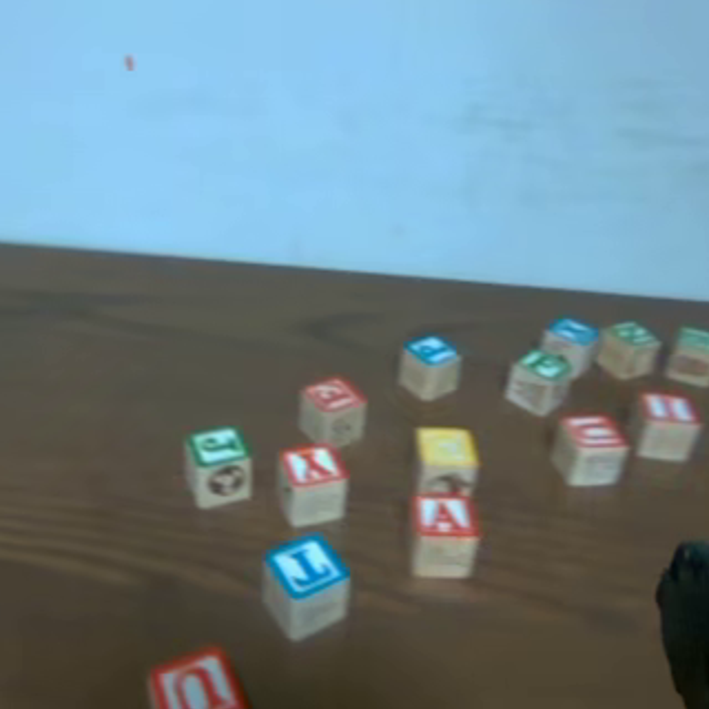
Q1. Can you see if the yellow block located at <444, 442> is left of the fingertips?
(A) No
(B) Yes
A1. (A)

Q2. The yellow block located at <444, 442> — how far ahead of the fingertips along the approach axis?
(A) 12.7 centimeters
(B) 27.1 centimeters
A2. (B)

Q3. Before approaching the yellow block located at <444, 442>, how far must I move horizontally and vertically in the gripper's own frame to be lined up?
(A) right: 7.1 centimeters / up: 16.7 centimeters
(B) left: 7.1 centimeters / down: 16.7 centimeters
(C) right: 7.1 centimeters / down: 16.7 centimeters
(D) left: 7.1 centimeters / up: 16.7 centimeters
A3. (C)

